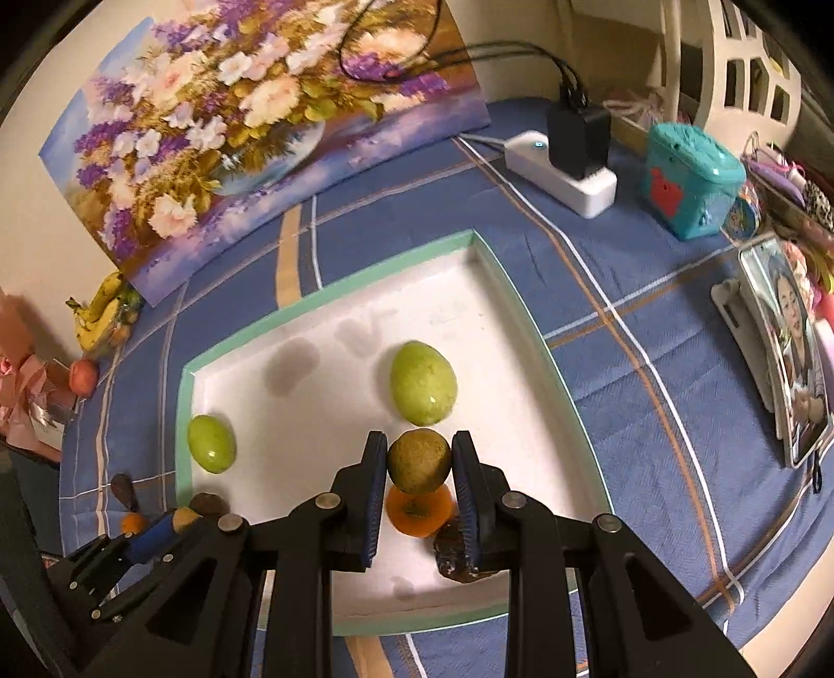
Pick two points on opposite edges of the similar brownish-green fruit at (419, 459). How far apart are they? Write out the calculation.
Physical size ~ 2.5 cm
Opposite edges: (419, 428), (419, 494)
Apparent size = 494 - 428 = 66 px
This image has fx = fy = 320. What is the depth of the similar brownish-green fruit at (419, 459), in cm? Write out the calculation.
Depth = focal length * physical size / apparent size = 320 * 2.5 / 66 = 12.1 cm
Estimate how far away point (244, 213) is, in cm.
35.3
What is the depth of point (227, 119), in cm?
25.4
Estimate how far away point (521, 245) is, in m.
0.23
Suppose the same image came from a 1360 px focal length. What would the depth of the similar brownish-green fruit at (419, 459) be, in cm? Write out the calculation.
Depth = focal length * physical size / apparent size = 1360 * 2.5 / 66 = 51.5 cm
